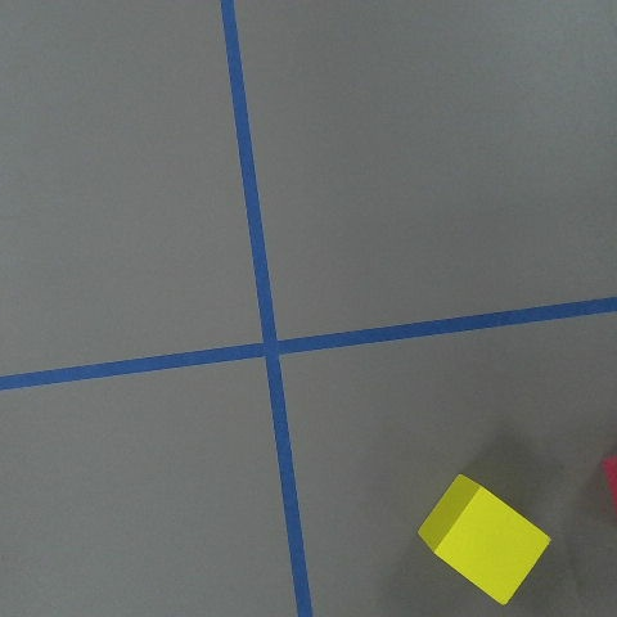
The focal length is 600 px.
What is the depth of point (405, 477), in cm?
41.1
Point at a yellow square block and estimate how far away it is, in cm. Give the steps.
Location: (471, 527)
Edge pixels: (458, 571), (508, 505)
Span in pixels = √((508 − 458)² + (571 − 505)²) = 83 px
Real span ≈ 4.9 cm
Distance = focal length × real span / span in pixels = 600 × 4.9 / 83 = 35.4 cm
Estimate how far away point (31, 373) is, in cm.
43.8
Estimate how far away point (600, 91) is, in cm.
43.1
